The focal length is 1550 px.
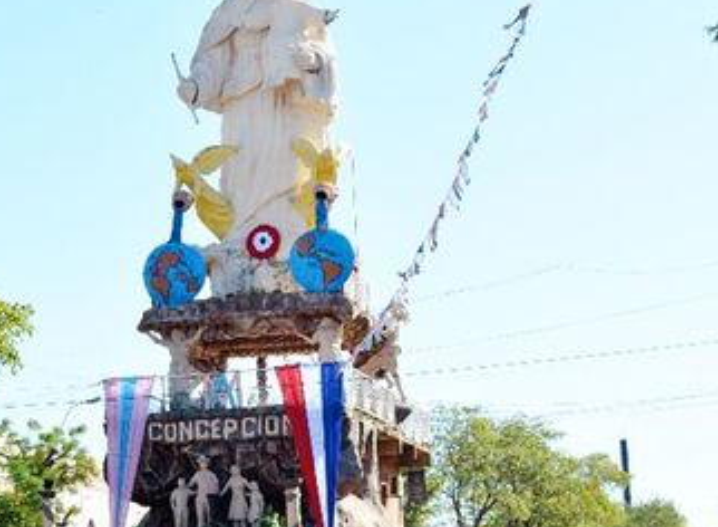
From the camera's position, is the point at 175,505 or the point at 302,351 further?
the point at 302,351

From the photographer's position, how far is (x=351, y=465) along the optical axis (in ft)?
135

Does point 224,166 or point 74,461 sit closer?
point 224,166

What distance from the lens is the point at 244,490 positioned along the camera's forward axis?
3912 centimetres

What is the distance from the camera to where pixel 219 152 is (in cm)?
4818

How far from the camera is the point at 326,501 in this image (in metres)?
37.5

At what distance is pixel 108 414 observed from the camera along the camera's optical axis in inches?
1547

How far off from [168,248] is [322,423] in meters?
9.98

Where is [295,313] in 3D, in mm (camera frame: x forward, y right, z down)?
(43993, -1801, 1421)

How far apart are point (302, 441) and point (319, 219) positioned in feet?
29.7

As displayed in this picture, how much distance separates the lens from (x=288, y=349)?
1882 inches

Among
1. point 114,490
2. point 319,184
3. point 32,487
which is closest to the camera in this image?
point 114,490

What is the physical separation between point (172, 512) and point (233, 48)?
1608 cm

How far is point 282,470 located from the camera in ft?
128

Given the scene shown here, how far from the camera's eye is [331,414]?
37943mm

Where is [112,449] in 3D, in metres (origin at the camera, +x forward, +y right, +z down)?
(38.95, -6.24, 4.72)

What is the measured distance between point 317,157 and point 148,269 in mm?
6205

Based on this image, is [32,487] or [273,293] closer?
[273,293]

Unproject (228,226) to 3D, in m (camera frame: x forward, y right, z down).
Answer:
(47.65, -4.01, -1.13)

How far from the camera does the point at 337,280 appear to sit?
44143mm

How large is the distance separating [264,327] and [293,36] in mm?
9486

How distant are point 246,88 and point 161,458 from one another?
1328 centimetres

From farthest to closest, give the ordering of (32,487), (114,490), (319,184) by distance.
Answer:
(32,487) → (319,184) → (114,490)
